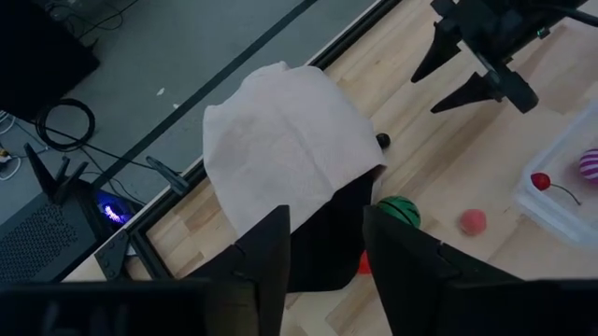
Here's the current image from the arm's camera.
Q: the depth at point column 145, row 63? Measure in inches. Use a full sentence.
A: Seen from the camera, point column 145, row 63 lies at a depth of 72.5in.
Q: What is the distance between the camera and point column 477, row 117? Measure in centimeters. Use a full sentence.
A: Point column 477, row 117 has a depth from the camera of 46.3cm.
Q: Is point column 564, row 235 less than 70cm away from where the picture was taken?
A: yes
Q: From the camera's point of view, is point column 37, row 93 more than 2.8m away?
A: no
